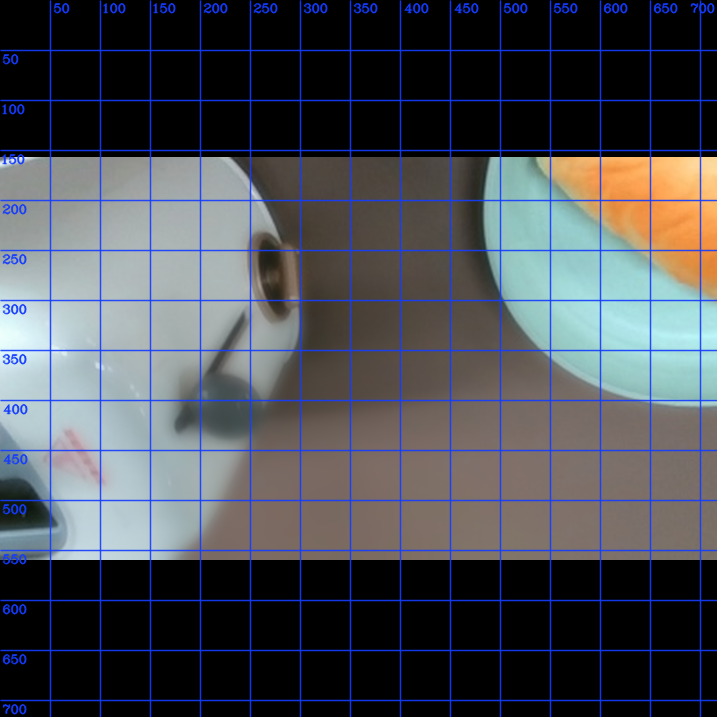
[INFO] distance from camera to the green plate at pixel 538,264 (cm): 32
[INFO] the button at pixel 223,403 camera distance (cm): 22
